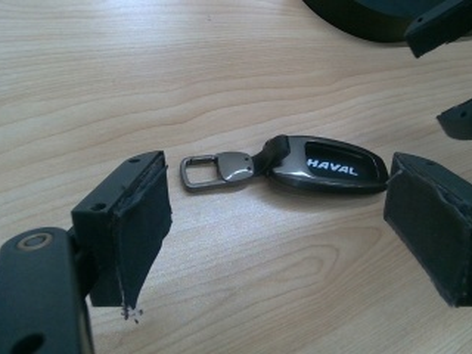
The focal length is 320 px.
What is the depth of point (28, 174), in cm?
16.0
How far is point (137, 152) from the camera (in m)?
0.184
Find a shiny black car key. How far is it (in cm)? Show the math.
Position in the image: (309, 162)
Endpoints: (182, 163), (384, 165)
Apparent span = sqrt((384 - 182)^2 + (165 - 163)^2) = 202 px
Physical span ≈ 13.3 cm
Depth = focal length * physical span / apparent span = 320 * 13.3 / 202 = 21.1 cm
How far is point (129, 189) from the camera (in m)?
0.082
